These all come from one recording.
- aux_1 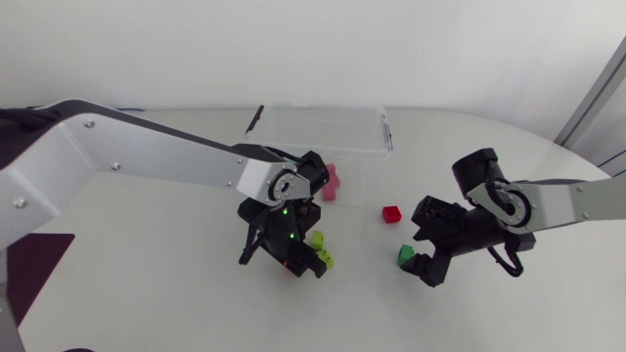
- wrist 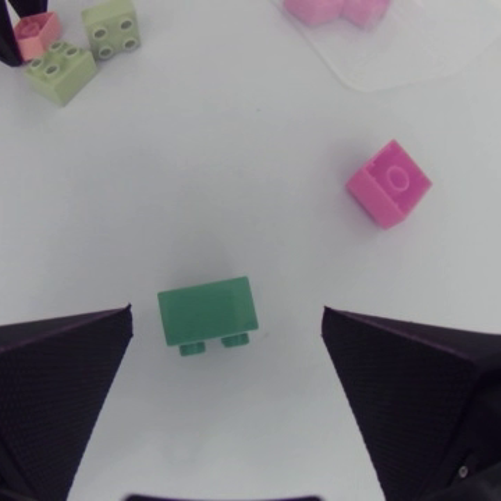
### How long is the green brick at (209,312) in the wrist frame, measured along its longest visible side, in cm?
3.1cm

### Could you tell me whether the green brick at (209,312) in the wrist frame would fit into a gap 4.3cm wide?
yes

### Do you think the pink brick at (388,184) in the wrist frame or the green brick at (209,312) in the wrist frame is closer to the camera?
the green brick

